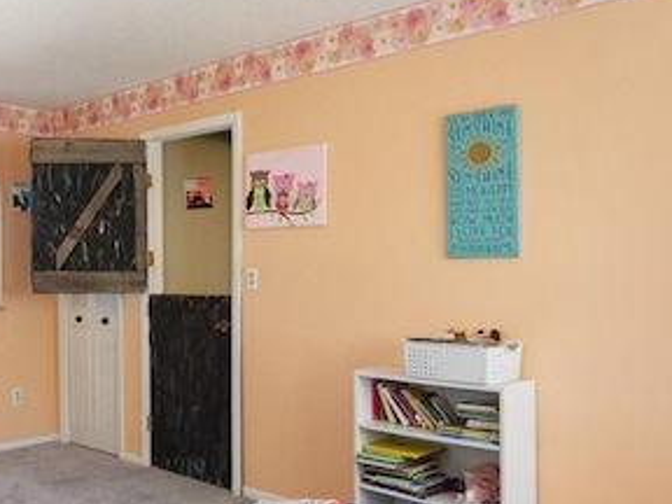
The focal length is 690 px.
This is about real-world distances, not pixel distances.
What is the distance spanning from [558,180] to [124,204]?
256 centimetres

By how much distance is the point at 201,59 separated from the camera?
12.6ft

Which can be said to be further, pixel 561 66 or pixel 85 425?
pixel 85 425

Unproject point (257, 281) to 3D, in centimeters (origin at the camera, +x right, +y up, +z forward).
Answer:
(-44, -16, 376)

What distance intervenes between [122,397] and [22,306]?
1.02 meters

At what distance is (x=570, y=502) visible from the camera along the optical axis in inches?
113

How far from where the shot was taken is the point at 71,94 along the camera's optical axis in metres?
4.37

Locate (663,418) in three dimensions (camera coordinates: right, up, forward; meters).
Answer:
(1.11, -0.59, 2.72)

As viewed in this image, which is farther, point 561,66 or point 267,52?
point 267,52

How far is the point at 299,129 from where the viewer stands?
3.59 m

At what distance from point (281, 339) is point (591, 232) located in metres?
1.57

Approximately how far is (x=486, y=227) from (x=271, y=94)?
1.37 m

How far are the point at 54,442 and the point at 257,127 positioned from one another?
2.82 m

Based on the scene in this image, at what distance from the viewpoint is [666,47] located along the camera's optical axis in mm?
2738

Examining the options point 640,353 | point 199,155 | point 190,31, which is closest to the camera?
point 640,353

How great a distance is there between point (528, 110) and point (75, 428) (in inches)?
144

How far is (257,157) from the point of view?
12.3ft

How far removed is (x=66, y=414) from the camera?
4760 millimetres

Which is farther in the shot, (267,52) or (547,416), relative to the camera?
(267,52)

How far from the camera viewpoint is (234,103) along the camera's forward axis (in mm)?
3839

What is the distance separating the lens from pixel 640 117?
277cm

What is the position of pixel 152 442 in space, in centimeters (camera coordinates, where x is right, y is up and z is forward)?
(-119, -123, 427)

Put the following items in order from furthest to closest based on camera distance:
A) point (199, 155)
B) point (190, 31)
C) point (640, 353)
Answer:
1. point (199, 155)
2. point (190, 31)
3. point (640, 353)
